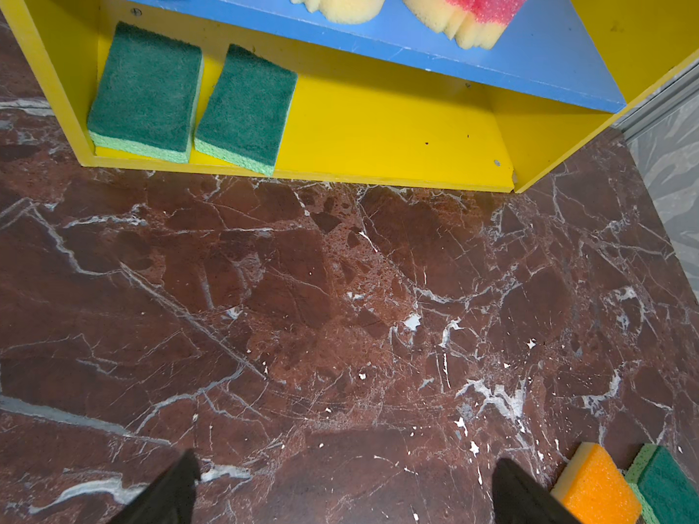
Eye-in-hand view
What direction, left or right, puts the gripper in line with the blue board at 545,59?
right
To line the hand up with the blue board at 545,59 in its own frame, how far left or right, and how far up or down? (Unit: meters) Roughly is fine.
right by 0.19 m, then up by 0.13 m
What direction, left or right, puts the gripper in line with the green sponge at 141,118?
left
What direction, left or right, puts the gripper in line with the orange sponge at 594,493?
right
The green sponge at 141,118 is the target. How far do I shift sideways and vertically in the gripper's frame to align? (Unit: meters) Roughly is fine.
left by 0.16 m, then up by 0.09 m
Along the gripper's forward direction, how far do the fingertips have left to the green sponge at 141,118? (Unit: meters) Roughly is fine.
approximately 0.24 m
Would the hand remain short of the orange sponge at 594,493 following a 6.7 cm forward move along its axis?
yes
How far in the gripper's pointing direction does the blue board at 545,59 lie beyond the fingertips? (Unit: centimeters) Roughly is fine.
approximately 30 cm
